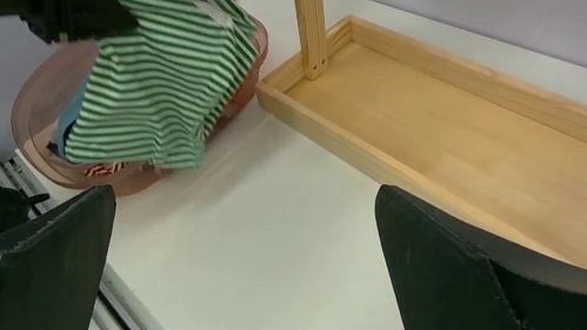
the striped cloth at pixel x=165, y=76 forward distance from tips along the gripper's pointing direction:
29.1 cm.
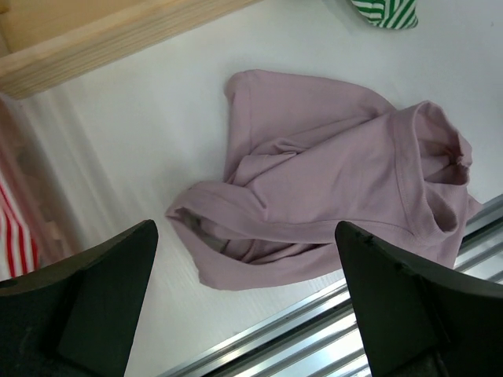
the striped cloth at pixel x=383, y=13 forward distance from tips along the gripper's pointing direction:
28.2 cm.
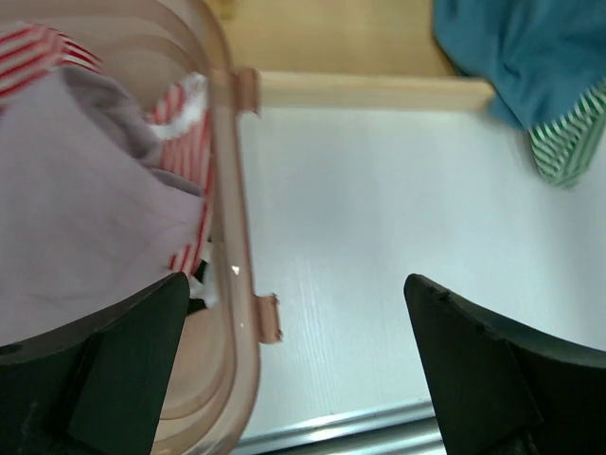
the striped cloth at pixel x=564, y=142 forward distance from tips along the gripper's pointing direction:
28.7 cm.
